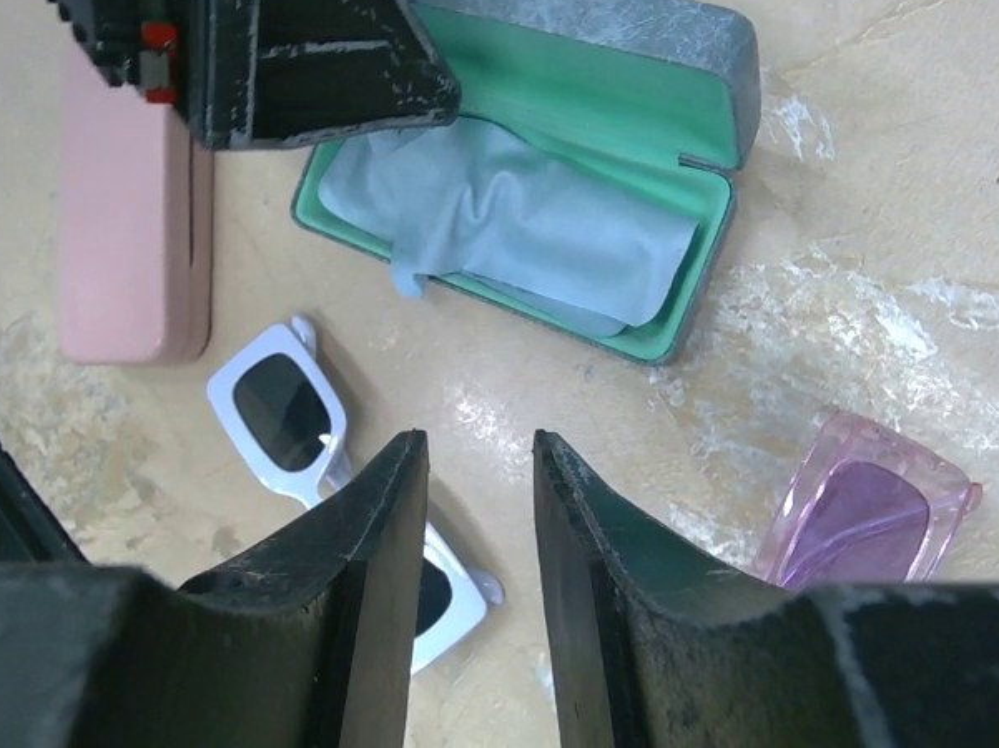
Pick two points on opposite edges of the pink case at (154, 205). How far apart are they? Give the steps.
Actual size ≈ 7.3 cm
Endpoints: (58, 204), (211, 206)
Apparent size = √((211 − 58)² + (206 − 204)²) = 153 px
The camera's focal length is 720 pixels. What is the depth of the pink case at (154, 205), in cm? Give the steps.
Distance = focal length × actual size ÷ apparent size = 720 × 7.3 ÷ 153 = 34.4 cm
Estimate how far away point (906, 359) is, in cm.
22.0
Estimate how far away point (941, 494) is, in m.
0.198
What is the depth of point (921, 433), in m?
0.218
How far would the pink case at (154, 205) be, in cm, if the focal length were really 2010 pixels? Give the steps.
Distance = focal length × actual size ÷ apparent size = 2010 × 7.3 ÷ 153 = 95.9 cm
